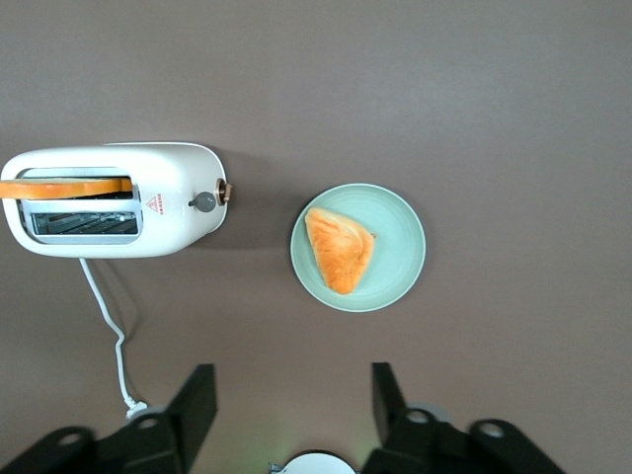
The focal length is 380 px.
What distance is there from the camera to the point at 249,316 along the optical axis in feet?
2.066

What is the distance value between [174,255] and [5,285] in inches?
12.30

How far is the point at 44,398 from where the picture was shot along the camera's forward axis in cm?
70.0

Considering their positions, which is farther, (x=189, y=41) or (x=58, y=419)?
(x=58, y=419)

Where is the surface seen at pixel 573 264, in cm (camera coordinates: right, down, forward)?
(38.3, 4.0, 57.1)

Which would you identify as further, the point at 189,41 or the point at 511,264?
the point at 511,264

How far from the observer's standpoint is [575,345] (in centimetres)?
60.2

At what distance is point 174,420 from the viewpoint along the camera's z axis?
0.108 m

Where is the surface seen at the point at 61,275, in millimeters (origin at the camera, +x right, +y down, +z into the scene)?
(-436, 62, 635)

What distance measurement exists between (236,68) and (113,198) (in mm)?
250

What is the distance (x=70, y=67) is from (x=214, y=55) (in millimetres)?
218

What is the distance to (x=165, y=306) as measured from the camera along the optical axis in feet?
2.086

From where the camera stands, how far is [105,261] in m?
0.623

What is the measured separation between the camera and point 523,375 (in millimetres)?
621

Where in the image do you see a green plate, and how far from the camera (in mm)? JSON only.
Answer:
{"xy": [400, 212], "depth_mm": 559}

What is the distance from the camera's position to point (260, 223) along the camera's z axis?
0.589 m

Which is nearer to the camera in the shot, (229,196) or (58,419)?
(229,196)

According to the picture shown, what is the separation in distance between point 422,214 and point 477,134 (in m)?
0.136
